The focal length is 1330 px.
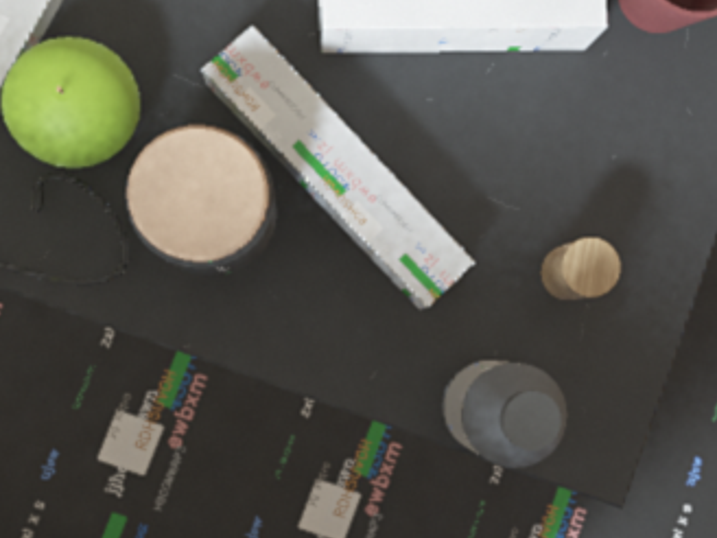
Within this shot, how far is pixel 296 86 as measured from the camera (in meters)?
0.799

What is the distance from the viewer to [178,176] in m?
0.721

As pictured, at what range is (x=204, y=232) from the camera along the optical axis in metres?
0.720

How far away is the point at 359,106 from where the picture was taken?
84.7 cm

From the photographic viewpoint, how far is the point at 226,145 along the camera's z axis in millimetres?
723

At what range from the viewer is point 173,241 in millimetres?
719

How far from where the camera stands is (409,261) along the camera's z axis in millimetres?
796
